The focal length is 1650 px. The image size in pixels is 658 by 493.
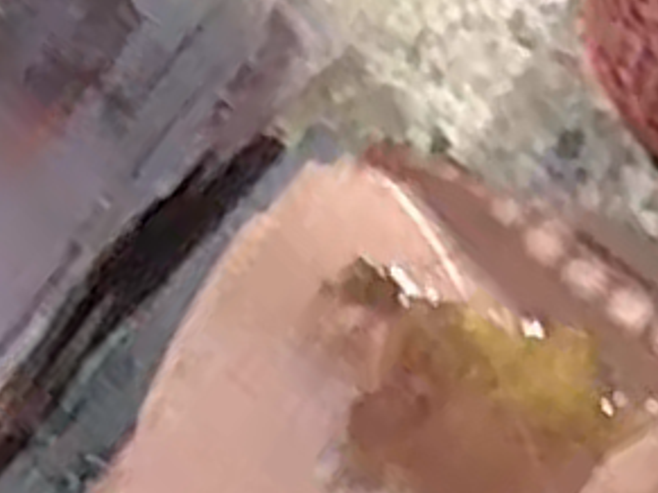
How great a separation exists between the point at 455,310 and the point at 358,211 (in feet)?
0.15

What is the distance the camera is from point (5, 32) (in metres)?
0.64

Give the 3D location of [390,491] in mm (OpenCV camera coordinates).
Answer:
(17, 69, 471)

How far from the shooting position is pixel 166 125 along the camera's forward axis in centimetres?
63.2

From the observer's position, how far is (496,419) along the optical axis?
0.49 metres

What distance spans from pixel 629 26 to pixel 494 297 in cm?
18.0

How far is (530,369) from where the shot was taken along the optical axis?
1.617 feet

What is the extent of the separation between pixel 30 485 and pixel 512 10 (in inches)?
11.68

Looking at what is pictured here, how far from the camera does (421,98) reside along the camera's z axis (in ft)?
2.35

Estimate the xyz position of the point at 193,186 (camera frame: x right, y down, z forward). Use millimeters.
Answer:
(-53, -23, 641)

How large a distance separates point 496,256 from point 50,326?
176 millimetres

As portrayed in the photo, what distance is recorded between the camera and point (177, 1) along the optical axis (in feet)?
2.14

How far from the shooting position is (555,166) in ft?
2.30

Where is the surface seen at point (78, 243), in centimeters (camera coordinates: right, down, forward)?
(-9.2, -0.1, 60.3)

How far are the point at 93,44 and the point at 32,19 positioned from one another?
26mm

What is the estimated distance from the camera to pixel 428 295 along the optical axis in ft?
1.64

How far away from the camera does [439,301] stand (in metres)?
0.50
